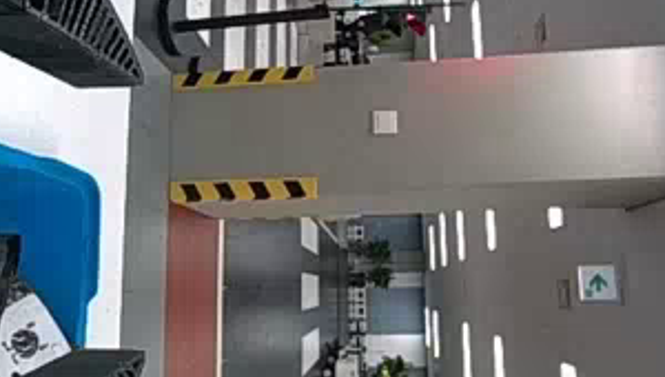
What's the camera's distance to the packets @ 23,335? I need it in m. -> 0.38
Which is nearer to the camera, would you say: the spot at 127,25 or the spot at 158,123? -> spot at 127,25
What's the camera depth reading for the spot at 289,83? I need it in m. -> 2.64
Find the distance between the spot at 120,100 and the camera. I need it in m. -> 0.68
